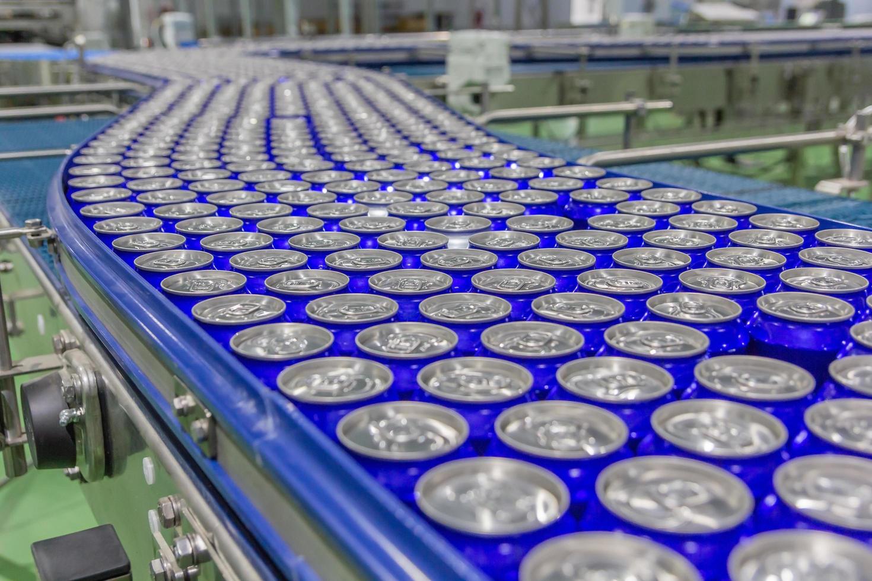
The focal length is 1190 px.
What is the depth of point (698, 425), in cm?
46.1
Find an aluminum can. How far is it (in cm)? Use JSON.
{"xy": [720, 439], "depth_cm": 45.0}
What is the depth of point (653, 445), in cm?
45.1
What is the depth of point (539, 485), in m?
0.423
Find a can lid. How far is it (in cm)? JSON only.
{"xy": [675, 495], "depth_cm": 41.8}
